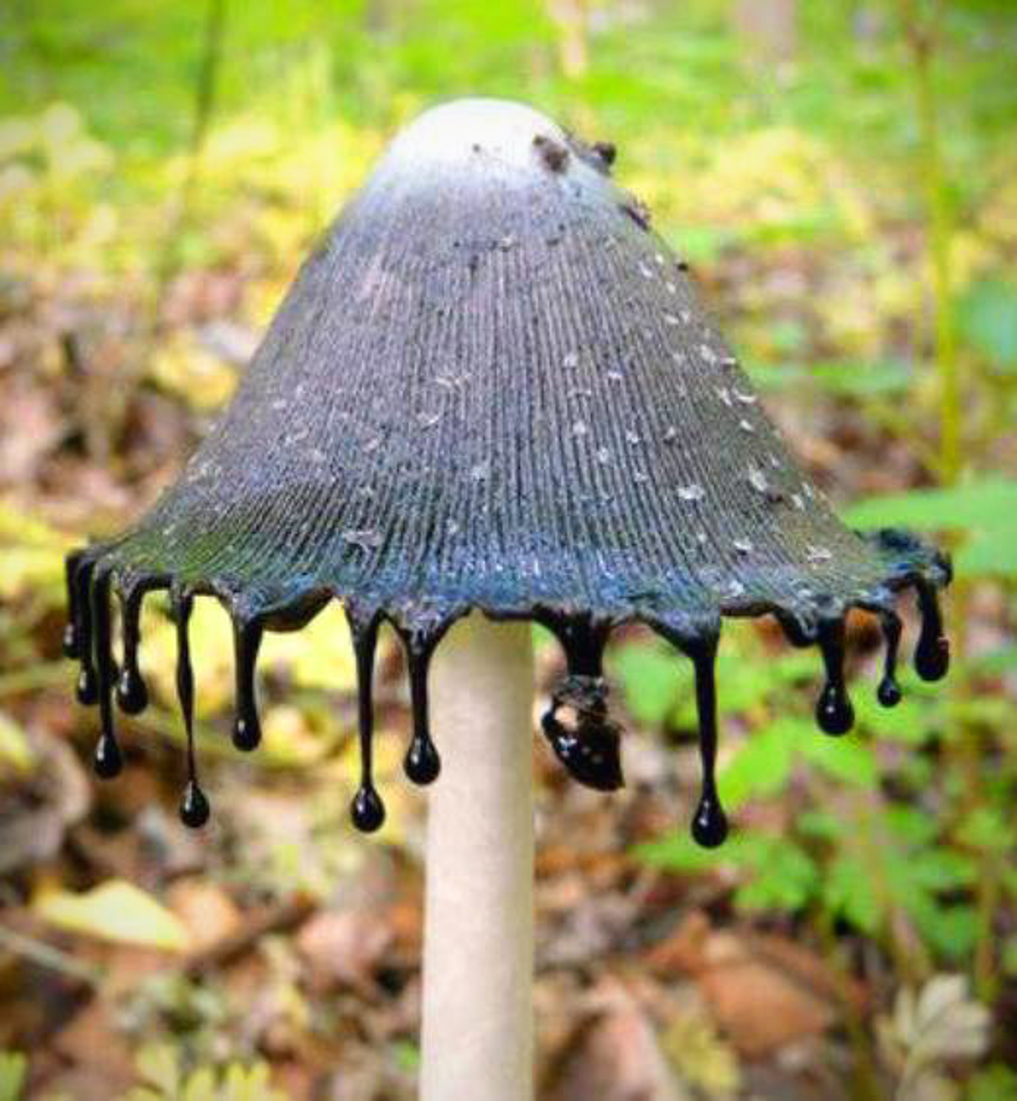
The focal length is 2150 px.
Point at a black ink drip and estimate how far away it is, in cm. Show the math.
Position in the image: (186, 708)
Edges: (180, 595), (194, 828)
Span in pixels = √((194 - 180)² + (828 - 595)²) = 233 px
True span ≈ 1.4 cm
Distance = focal length × true span / span in pixels = 2150 × 1.4 / 233 = 12.9 cm
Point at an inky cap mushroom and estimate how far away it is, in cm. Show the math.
Position in the image: (497, 460)
Edges: (75, 554), (943, 562)
Span in pixels = √((943 - 75)² + (562 - 554)²) = 868 px
True span ≈ 5.0 cm
Distance = focal length × true span / span in pixels = 2150 × 5.0 / 868 = 12.4 cm
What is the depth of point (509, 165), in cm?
13.0
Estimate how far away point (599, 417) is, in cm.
12.3
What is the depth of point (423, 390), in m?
0.123
